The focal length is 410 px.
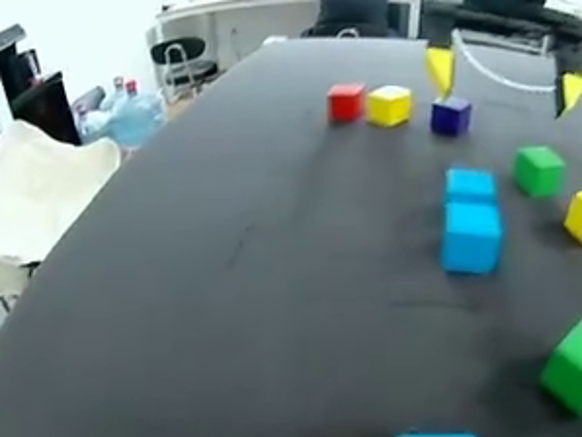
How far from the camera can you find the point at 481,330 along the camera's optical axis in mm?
193

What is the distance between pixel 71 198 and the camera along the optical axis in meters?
1.236

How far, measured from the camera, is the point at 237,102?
20.23 inches

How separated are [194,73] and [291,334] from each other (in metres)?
2.218

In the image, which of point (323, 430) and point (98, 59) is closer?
point (323, 430)

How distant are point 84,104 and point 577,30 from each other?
2.120 metres

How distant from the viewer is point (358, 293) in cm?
22.8

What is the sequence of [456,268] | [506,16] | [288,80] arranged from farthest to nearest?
[288,80]
[506,16]
[456,268]

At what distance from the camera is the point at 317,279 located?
24.1 cm

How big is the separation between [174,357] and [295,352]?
6.8 centimetres

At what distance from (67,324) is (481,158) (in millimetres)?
355

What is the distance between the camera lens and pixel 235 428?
0.171 meters

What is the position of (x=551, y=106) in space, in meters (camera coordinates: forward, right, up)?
(0.448, 0.322, 0.166)

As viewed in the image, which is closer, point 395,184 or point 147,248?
point 147,248

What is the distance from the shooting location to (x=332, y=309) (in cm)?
22.1

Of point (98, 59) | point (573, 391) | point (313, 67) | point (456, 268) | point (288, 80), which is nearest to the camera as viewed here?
point (573, 391)

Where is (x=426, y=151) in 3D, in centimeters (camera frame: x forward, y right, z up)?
(35.5, 11.8, 6.4)

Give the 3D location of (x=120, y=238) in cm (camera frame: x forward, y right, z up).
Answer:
(31.0, -13.8, -0.9)

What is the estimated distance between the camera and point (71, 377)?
0.686 ft

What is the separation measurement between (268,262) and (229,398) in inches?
3.79

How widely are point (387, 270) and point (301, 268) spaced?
0.052 meters

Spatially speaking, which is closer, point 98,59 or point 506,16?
point 506,16

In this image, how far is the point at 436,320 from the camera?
20.3cm
